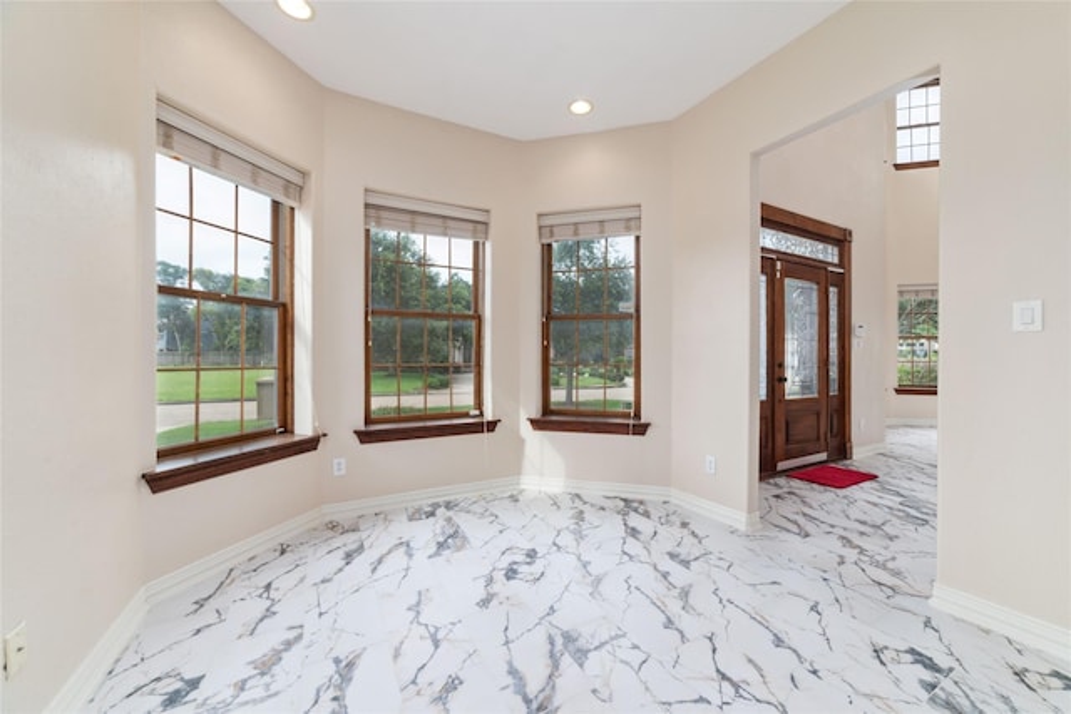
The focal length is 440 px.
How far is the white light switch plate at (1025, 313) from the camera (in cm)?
168.9
